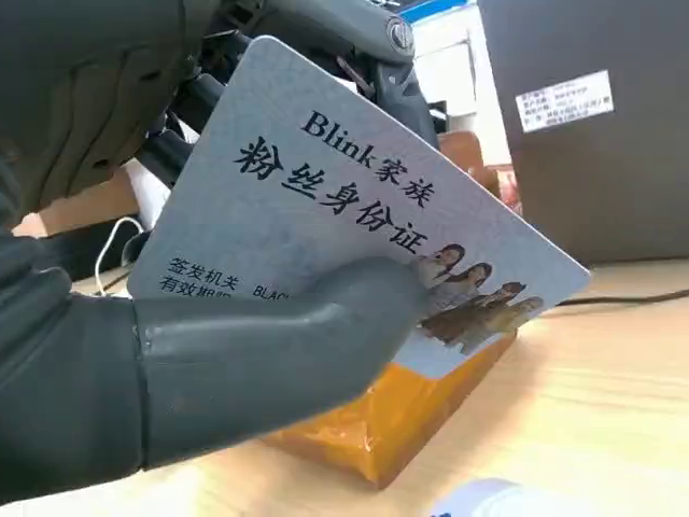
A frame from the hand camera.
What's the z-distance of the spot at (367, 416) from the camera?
roughly 21.3 cm
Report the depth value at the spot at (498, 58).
roughly 35.2 cm
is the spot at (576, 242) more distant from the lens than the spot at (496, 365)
yep
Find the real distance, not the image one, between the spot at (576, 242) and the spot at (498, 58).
roughly 17.2 cm
